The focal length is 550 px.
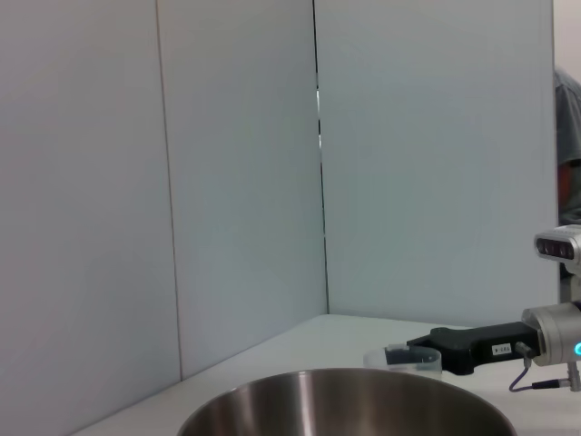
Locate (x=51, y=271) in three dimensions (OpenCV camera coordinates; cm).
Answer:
(-24.0, 5.2, 57.5)

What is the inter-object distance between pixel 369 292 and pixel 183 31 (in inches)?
22.17

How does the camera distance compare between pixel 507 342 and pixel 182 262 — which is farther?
pixel 182 262

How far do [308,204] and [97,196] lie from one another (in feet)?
1.549

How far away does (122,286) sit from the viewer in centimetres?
65.2

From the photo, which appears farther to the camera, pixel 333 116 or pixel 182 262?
pixel 333 116

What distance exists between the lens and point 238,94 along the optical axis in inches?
33.43

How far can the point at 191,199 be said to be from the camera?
755mm

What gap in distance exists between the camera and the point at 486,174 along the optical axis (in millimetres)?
901

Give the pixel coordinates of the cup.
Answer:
(404, 362)

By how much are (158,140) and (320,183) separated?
42.6cm

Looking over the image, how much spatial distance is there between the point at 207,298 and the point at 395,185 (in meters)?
0.407

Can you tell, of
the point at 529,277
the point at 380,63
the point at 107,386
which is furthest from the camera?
the point at 380,63

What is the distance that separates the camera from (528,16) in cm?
84.9

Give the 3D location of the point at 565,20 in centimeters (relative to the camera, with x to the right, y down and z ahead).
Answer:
(94.4, -67.3, 187.5)

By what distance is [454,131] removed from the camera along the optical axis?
923 mm

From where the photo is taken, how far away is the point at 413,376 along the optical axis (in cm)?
44.6

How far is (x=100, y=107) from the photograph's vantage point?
0.629 m
